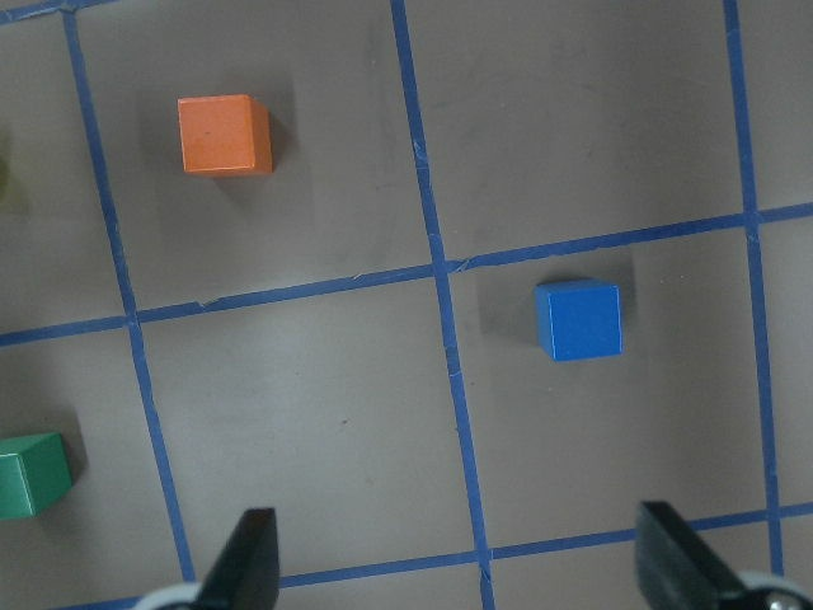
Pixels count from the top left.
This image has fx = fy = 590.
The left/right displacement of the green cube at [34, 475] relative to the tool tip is 29.5 cm to the left.
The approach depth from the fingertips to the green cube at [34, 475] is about 27.2 cm.
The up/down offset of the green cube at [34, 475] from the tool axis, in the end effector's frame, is 10.2 cm down.
